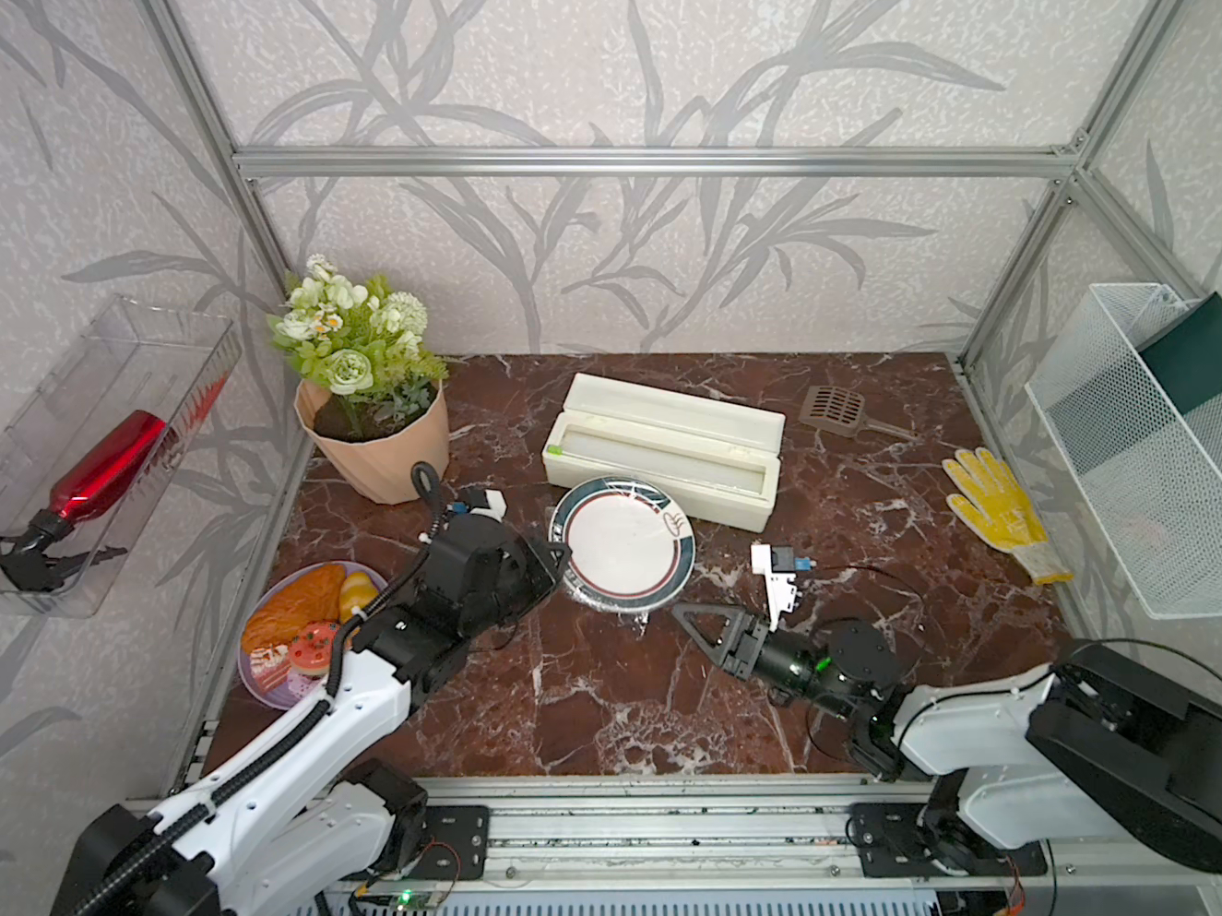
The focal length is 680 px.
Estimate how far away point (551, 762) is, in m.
0.810
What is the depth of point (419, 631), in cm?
59.3
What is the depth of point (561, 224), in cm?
106.8
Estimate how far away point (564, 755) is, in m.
0.812
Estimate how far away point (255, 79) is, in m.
0.889
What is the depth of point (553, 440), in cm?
102.1
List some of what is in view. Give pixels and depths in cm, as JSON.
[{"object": "artificial flowers in beige pot", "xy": [370, 396], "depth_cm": 92.8}, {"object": "brown slotted spatula", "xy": [836, 409], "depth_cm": 112.7}, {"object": "red spray bottle", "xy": [35, 556], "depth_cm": 59.8}]
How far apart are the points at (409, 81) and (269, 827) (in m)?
0.848
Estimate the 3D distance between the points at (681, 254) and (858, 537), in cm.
52.4
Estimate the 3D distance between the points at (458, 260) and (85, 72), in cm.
51.0
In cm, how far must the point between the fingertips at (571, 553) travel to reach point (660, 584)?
11.3
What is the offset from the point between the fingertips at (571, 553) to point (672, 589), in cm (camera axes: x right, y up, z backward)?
12.1, -4.0, 1.2
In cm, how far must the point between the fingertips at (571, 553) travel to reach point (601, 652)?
17.2
